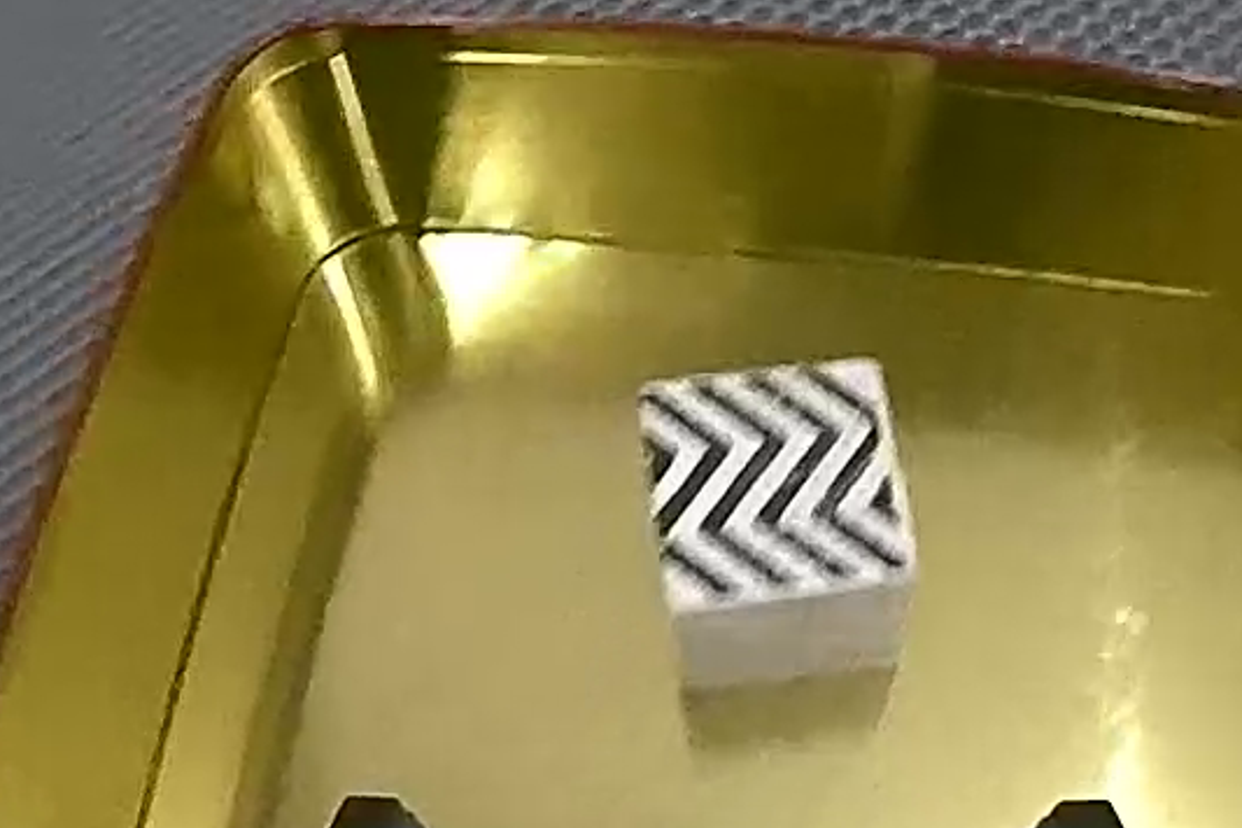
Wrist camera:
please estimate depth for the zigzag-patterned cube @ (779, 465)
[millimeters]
Looks like 176 mm.
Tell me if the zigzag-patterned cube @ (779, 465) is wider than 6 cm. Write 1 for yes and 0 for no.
0
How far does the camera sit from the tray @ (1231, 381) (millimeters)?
Roughly 206 mm.
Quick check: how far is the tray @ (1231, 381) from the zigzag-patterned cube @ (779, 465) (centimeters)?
The distance is about 7.6 cm.
